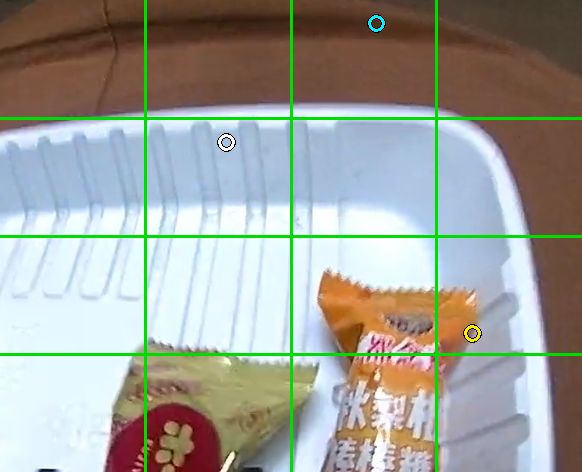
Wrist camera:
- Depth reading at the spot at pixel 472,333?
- 13.6 centimeters.
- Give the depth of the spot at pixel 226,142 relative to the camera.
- 17.4 centimeters.
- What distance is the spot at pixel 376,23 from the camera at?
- 24.8 centimeters.
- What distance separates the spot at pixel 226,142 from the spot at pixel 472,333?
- 9.6 centimeters.
